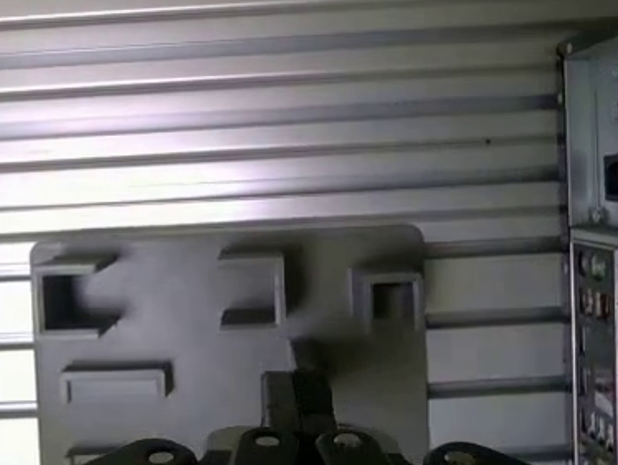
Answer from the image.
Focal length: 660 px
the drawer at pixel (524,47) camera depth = no drawer in this image
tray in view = yes
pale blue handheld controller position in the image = not in the image
